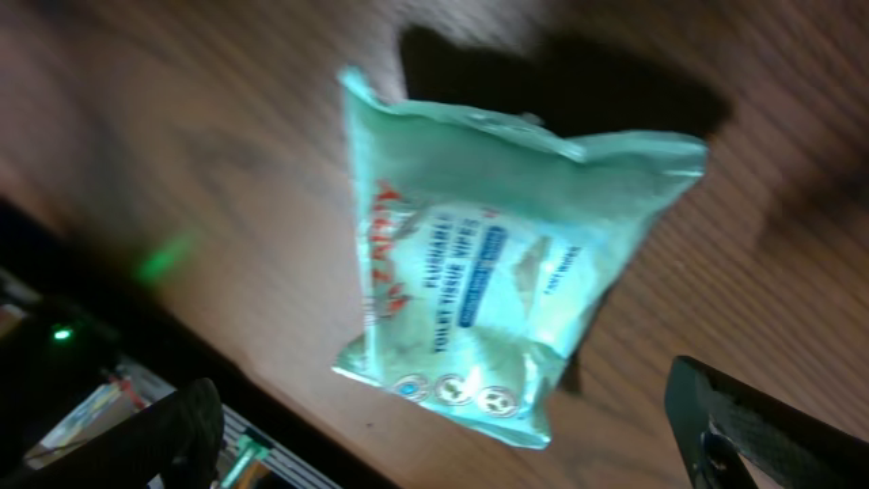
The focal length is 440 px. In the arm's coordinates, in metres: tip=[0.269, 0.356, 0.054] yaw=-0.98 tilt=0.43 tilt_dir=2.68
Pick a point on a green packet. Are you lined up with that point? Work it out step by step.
Green packet: pixel (508, 211)
Going straight down, the gripper lands at: (476, 302)
Error right in the picture: about 0.005 m
Error up in the picture: about 0.028 m
Picture right, in the arm's axes = (cos(yaw), sin(yaw)) = (cos(-0.98), sin(-0.98)) = (0.557, -0.830)
Picture up, in the arm's axes = (-sin(yaw), cos(yaw)) = (0.830, 0.557)
Move = error right * picture right + error up * picture up = 0.005 * (0.557, -0.830) + 0.028 * (0.830, 0.557) = (0.026, 0.011) m
Goal = tip + move = (0.269, 0.356) + (0.026, 0.011) = (0.295, 0.367) m
Distance to move = sqrt(0.026^2 + 0.011^2) = 0.028 m
Lined up (within 0.02 m)? 0.028 >= 0.02, so no
